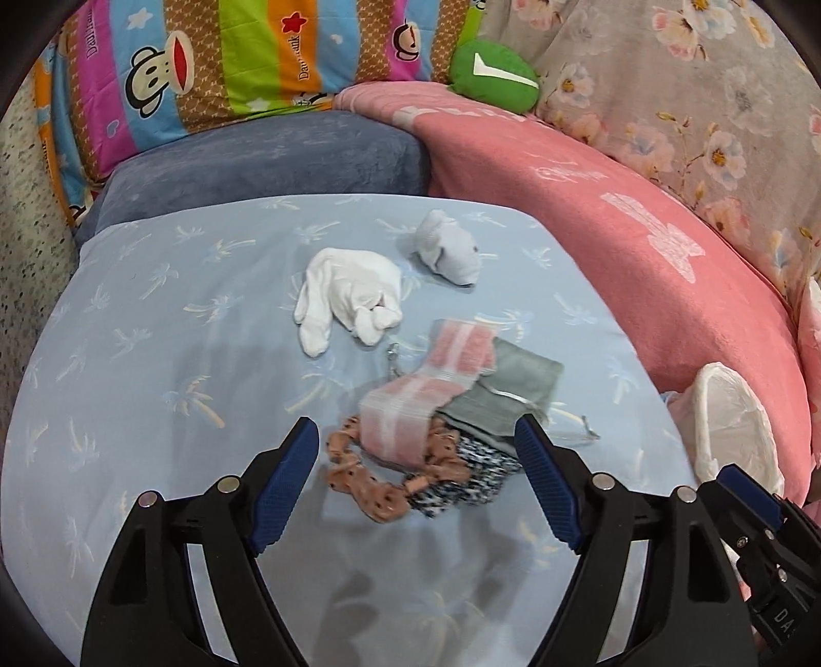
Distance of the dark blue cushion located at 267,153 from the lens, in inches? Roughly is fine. 19 in
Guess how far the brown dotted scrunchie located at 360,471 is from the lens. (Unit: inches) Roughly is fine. 6 in
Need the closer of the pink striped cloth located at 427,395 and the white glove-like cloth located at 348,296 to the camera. the pink striped cloth
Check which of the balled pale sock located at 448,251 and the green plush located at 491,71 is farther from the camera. the green plush
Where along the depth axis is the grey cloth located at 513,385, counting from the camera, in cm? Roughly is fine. 22 cm
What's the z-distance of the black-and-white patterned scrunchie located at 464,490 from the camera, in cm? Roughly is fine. 16 cm
